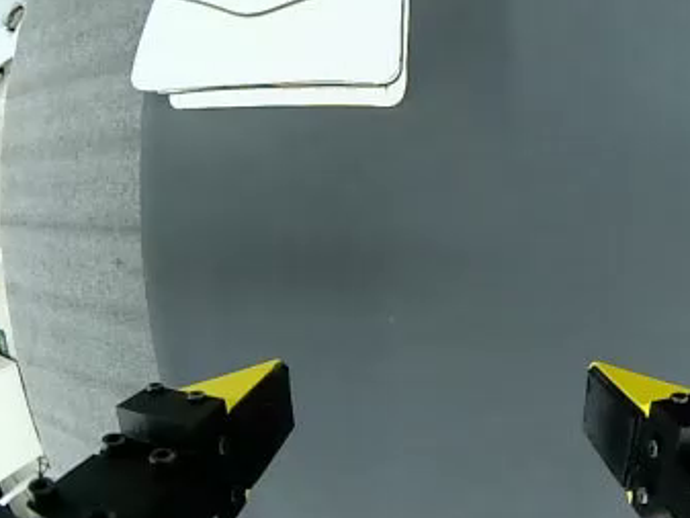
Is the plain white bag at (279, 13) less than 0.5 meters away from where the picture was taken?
yes

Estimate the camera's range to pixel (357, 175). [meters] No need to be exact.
~0.32 meters

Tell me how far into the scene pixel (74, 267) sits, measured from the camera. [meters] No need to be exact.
~0.40 meters

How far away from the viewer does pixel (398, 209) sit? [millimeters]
~316 millimeters

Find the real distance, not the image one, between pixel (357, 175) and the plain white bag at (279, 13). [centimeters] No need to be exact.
~13 centimeters

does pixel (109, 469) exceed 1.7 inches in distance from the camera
yes

